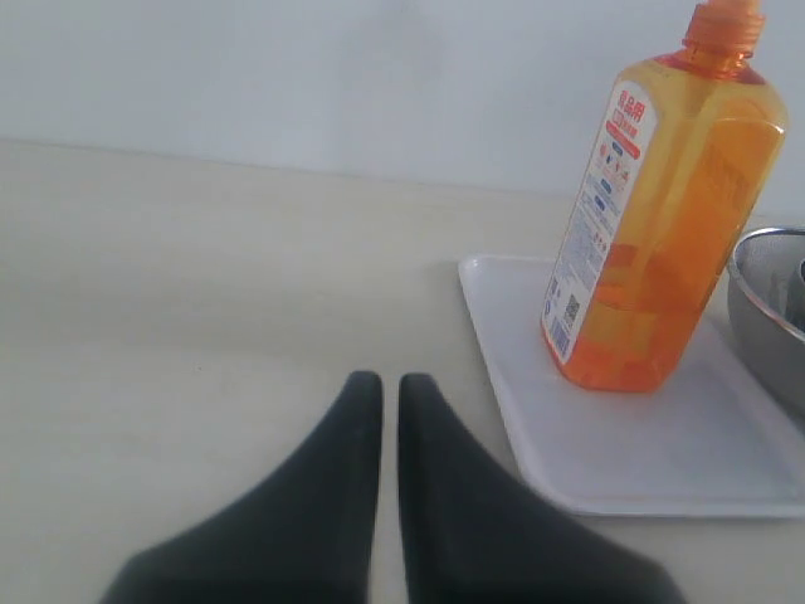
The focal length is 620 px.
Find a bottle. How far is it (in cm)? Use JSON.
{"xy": [692, 135], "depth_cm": 31.8}
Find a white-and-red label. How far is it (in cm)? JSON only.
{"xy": [630, 122], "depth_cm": 34.9}
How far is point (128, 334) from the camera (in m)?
0.408
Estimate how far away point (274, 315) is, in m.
0.442
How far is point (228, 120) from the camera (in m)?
0.639
